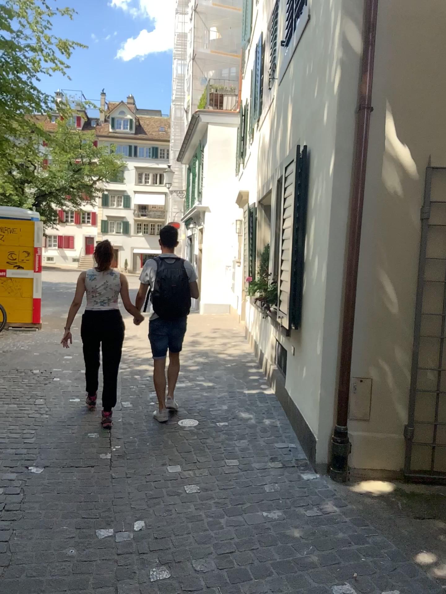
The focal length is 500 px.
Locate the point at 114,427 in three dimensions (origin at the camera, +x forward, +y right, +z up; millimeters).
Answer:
(4367, -964, -1154)

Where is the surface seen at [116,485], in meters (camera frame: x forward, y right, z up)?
(3.26, -0.70, -1.24)

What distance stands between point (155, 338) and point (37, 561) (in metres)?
2.34

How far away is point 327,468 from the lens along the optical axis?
3.47m

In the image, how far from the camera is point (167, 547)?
259 cm

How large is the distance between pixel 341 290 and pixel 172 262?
1.66 m

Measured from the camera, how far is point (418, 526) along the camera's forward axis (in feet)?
9.32

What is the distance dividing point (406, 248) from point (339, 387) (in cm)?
104

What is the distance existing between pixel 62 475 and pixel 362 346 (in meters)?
2.21

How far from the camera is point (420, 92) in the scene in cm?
325

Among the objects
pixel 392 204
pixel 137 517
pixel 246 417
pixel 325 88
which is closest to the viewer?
pixel 137 517

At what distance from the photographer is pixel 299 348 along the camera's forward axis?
4.11 meters

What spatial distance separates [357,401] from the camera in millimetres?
3449

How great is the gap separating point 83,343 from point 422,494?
120 inches

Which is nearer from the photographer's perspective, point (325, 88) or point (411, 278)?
point (411, 278)

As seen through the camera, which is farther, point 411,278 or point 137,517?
point 411,278

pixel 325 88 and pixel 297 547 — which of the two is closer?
pixel 297 547

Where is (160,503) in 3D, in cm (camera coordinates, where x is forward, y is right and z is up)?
(302, -39, -126)

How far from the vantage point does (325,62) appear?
3.70 m

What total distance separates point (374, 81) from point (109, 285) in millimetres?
2699

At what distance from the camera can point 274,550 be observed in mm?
2574

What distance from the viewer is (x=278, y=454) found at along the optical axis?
3.77 metres

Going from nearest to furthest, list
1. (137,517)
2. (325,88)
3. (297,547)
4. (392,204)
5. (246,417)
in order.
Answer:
(297,547), (137,517), (392,204), (325,88), (246,417)
